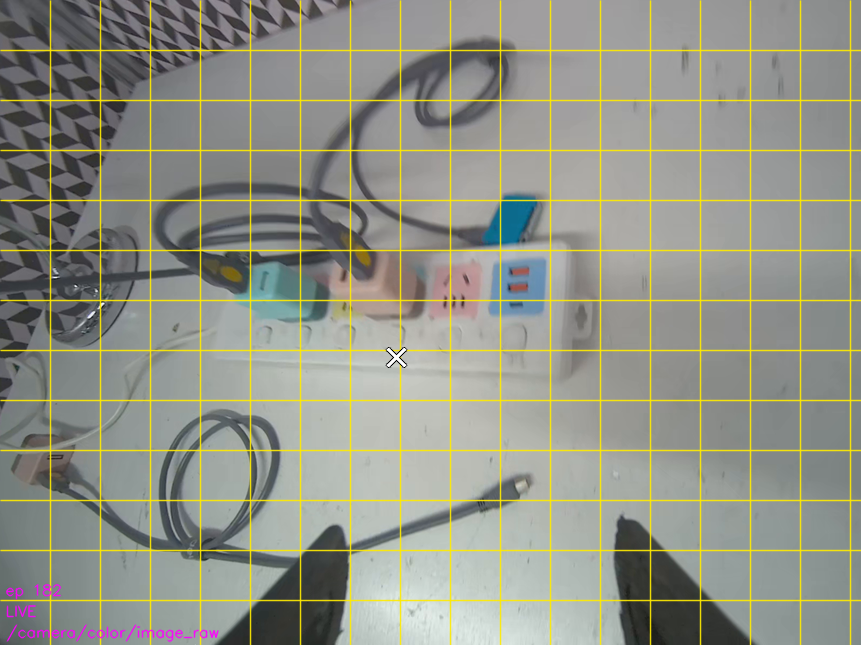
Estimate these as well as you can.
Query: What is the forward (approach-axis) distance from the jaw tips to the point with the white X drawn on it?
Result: 15.1 cm
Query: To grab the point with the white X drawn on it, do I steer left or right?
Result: Left
